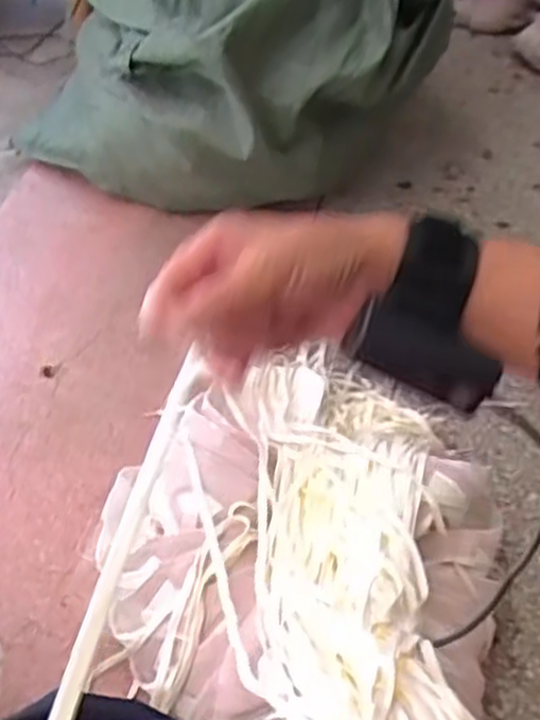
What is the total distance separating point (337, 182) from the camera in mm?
1229

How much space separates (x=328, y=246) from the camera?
0.383 meters

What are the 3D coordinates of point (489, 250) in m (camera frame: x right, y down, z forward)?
(0.103, -0.051, 0.378)

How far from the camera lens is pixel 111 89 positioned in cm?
119.6

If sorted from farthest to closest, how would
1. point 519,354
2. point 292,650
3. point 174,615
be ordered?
point 174,615 > point 292,650 > point 519,354

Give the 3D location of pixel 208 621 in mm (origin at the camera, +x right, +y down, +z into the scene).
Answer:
(-57, 243, 762)

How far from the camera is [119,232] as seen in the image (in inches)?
51.44

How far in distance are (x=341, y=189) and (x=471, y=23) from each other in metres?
1.049

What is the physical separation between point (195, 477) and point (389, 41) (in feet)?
2.372

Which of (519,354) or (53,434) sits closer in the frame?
(519,354)

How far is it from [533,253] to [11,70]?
146.1 centimetres

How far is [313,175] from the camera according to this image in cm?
117.2

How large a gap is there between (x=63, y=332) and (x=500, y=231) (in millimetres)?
804

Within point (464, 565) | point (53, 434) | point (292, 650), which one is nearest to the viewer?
point (292, 650)

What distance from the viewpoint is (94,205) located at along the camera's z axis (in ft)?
4.461

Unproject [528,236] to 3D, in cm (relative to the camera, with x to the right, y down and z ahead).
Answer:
(46.3, -22.1, 145.0)

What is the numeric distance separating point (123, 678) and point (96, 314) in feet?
1.790

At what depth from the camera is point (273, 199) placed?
4.061 feet

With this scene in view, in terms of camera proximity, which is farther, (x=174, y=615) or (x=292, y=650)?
(x=174, y=615)

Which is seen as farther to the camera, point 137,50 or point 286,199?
point 286,199

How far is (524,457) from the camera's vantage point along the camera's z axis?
110.9 centimetres

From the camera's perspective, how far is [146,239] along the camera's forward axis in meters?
1.310

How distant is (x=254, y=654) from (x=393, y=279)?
39.1cm
